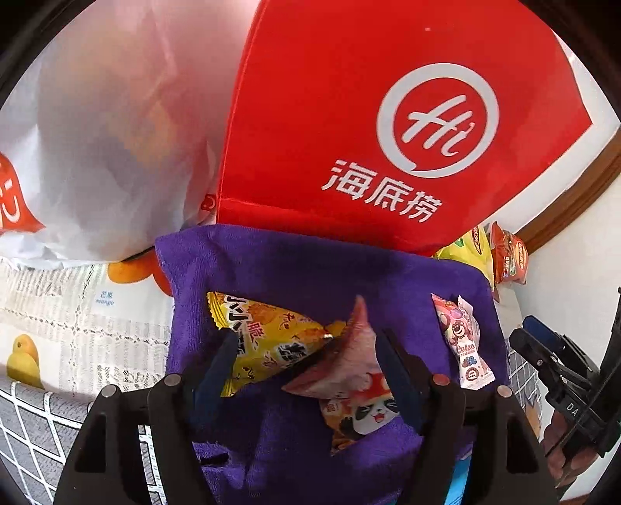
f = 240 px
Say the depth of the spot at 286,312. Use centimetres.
about 13.4 centimeters
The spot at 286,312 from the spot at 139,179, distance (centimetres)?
about 11.5 centimeters
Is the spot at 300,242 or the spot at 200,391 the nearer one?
the spot at 200,391
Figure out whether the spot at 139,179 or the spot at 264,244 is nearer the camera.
the spot at 139,179
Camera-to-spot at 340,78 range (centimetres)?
about 8.3 centimeters
